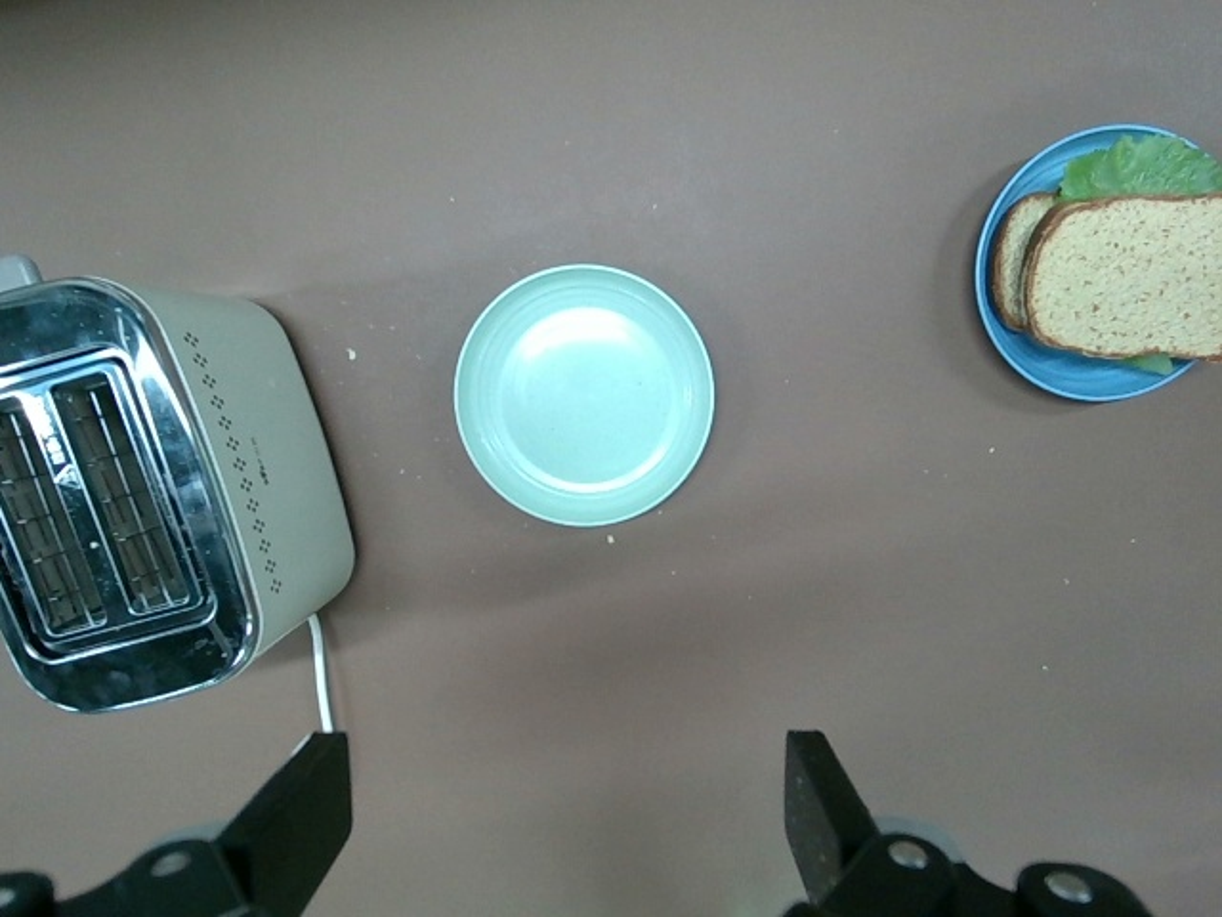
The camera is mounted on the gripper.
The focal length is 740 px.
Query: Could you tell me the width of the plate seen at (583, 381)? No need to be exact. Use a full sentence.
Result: In reality, the plate seen at (583, 381) is 0.20 m wide.
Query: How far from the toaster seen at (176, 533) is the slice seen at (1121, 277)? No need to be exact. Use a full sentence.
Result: A straight line from the slice seen at (1121, 277) to the toaster seen at (176, 533) would be 0.64 m long.
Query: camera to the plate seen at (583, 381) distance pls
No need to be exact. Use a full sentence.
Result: In camera coordinates, the plate seen at (583, 381) has a depth of 0.58 m.
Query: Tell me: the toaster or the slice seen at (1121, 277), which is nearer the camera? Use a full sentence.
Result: Between the toaster and the slice seen at (1121, 277), the lens is nearest to the toaster.
